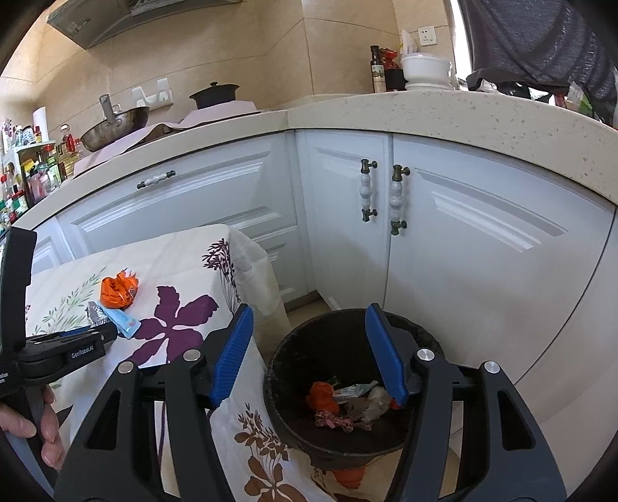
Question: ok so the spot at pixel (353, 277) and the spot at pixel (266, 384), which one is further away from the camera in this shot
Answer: The spot at pixel (353, 277)

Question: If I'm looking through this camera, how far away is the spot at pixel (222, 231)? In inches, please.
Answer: Approx. 14.1 inches

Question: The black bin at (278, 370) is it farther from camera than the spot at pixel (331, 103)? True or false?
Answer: False

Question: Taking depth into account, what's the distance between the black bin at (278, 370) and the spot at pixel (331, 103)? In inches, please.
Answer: Approx. 19.1 inches

